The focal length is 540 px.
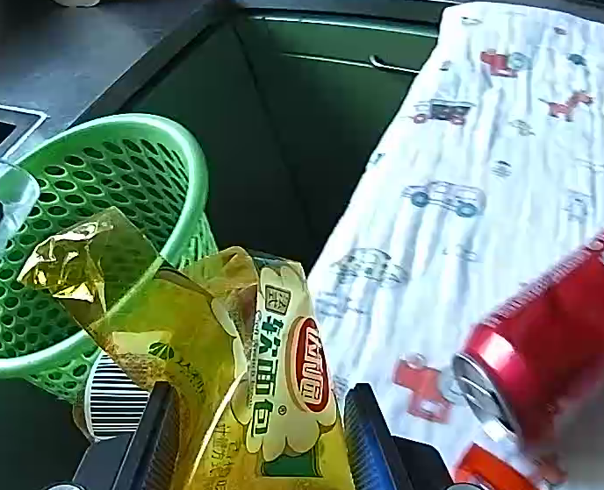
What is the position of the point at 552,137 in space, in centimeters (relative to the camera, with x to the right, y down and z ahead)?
(18.0, -7.8, 35.3)

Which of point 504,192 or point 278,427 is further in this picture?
point 504,192

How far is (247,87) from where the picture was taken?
0.791 m

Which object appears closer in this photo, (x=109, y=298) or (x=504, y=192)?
(x=109, y=298)

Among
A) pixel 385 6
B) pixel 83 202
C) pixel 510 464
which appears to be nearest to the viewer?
pixel 510 464

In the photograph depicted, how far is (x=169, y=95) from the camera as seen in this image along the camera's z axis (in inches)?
26.35

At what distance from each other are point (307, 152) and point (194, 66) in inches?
10.10

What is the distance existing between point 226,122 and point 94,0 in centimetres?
30.4

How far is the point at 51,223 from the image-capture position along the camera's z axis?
1.720 feet

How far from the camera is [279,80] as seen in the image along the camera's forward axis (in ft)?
2.545

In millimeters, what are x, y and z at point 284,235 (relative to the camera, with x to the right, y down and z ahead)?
(-33, -18, 999)

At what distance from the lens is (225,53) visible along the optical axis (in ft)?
2.396

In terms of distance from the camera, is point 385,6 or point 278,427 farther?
point 385,6

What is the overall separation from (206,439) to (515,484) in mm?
181

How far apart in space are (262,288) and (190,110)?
638 millimetres

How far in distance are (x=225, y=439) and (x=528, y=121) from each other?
34.6 centimetres

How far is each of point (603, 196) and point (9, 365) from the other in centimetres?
40.9

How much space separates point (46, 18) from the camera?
821 millimetres

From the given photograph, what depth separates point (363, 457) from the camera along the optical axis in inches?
3.81

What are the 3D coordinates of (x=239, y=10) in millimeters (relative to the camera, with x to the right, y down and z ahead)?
(-82, -327, 697)

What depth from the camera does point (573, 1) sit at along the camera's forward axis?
0.485 m

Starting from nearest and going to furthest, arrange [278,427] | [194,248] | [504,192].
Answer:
[278,427] < [504,192] < [194,248]

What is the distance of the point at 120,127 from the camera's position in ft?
1.570
